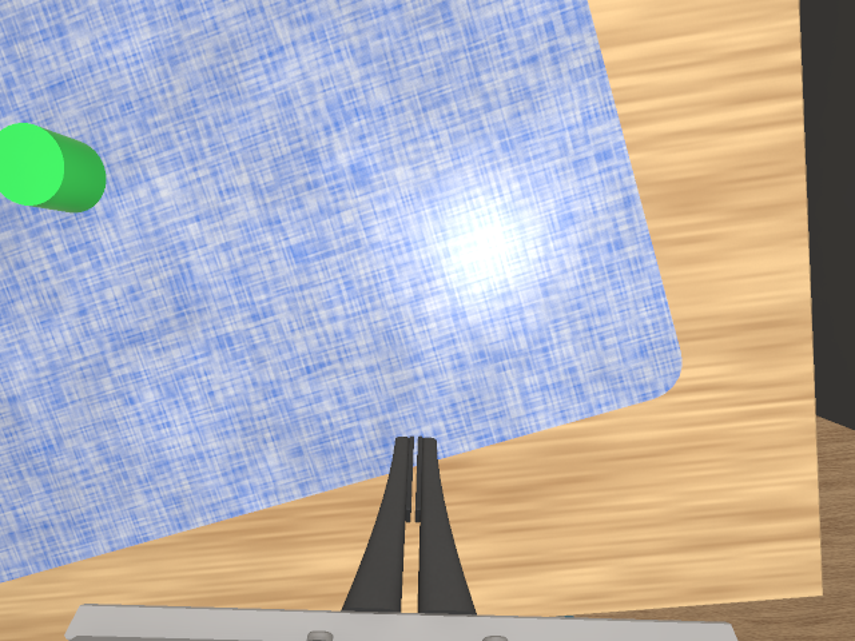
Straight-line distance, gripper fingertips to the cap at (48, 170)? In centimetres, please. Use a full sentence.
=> Distance from the claw tips to the cap at (48, 170) is estimated at 18.7 cm.
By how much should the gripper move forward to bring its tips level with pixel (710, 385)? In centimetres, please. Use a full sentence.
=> In the pointing direction, the distance still to close between the jaws and pixel (710, 385) is 5.7 cm.
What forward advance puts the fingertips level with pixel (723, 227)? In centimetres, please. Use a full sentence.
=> Depth-wise, along the approach, pixel (723, 227) lies in front of the fingers by 9.8 cm.
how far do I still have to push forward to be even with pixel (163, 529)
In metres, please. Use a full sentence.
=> The forward distance from the fingertips along the approach axis to pixel (163, 529) is 0.017 m.
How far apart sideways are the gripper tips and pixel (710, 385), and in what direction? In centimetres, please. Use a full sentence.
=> The sideways correction needed to align the end effector with pixel (710, 385) is 13.1 cm to the right.
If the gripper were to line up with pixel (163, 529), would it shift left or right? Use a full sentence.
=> From the hand's current position, pixel (163, 529) is to the left.
